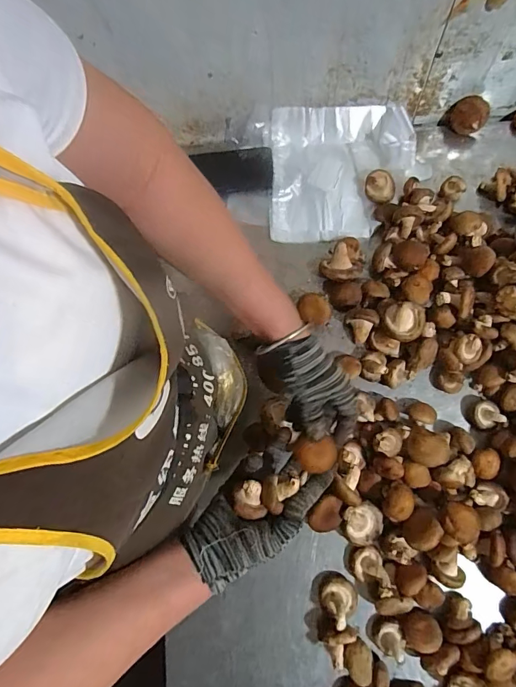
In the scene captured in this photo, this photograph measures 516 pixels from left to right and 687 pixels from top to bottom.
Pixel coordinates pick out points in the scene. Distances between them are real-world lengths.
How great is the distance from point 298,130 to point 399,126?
16.4 cm

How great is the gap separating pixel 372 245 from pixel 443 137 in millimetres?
238

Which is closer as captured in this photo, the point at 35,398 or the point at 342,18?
the point at 35,398

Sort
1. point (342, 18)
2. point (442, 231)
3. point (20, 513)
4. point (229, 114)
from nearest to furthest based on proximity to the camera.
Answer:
1. point (20, 513)
2. point (342, 18)
3. point (442, 231)
4. point (229, 114)

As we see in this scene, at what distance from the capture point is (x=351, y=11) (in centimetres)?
48.4

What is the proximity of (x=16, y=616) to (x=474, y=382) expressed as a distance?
0.560m

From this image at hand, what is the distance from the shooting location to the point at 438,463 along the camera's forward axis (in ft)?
1.608

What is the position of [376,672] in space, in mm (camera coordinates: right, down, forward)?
(148, 395, 471)

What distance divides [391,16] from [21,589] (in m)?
0.652

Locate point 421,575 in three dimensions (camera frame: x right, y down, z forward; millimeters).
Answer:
(207, 285, 476)

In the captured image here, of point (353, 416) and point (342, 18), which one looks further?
point (342, 18)

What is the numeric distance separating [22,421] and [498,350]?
547mm

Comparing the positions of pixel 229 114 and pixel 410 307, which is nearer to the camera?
pixel 410 307

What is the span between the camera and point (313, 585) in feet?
1.732

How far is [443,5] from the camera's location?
1.548 ft

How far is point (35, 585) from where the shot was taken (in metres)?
0.212

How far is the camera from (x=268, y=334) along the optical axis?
0.421m

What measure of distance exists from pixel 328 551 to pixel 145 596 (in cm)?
26.6

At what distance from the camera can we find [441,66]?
0.557 m

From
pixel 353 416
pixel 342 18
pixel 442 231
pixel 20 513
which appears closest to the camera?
pixel 20 513

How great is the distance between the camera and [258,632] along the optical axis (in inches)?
20.78

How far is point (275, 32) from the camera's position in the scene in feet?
1.716

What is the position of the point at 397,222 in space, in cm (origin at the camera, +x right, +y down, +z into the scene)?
(21.4, -18.0, 58.6)
